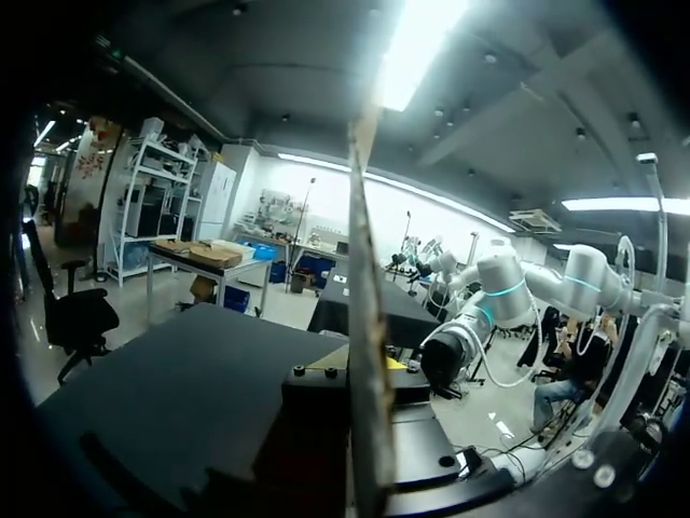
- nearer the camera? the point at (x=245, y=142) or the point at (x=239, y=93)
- the point at (x=239, y=93)
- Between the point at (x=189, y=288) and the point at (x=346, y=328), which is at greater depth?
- the point at (x=189, y=288)
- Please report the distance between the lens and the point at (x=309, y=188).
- roughly 453 cm
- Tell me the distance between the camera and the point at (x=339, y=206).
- roughly 469 cm
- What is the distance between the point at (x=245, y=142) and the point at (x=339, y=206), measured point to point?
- roughly 242 cm
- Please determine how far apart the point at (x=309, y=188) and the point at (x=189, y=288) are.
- roughly 314 cm
